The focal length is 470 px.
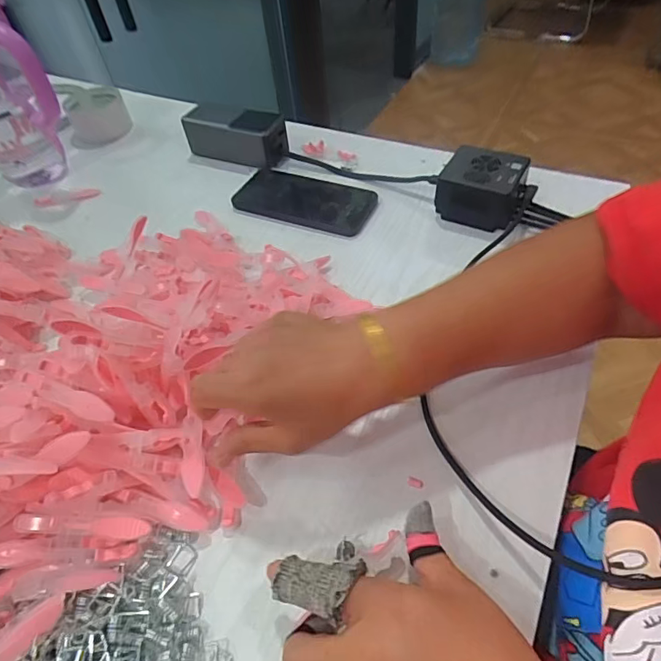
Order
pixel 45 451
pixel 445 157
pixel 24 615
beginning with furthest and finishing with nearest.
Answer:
1. pixel 445 157
2. pixel 45 451
3. pixel 24 615

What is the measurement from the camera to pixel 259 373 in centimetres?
26.8

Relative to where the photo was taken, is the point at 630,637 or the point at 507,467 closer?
the point at 630,637

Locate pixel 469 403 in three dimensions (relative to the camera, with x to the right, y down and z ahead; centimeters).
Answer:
(10.6, 5.6, 35.7)

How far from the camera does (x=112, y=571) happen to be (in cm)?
29.3

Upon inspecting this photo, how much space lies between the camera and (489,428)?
0.343 metres

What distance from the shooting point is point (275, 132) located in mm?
599

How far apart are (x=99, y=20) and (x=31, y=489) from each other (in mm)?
1741

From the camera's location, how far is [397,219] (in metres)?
0.518

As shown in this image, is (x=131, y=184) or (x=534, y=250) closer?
(x=534, y=250)

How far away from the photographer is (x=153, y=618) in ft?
0.900

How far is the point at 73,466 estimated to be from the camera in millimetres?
308

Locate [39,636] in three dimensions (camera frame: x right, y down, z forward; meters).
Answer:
(-0.152, 0.160, 0.249)

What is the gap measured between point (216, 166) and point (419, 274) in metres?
0.328

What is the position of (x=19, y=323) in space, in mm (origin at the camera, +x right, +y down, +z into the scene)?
(-283, -7, 434)

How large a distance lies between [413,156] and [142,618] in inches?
22.05

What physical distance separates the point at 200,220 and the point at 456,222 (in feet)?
0.937

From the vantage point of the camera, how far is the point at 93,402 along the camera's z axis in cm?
30.2

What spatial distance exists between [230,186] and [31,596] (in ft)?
1.515

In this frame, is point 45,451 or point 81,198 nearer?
point 45,451

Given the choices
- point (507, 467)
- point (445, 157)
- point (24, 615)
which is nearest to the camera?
point (24, 615)

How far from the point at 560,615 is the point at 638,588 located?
2.95 inches

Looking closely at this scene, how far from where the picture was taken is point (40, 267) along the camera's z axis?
0.494 m
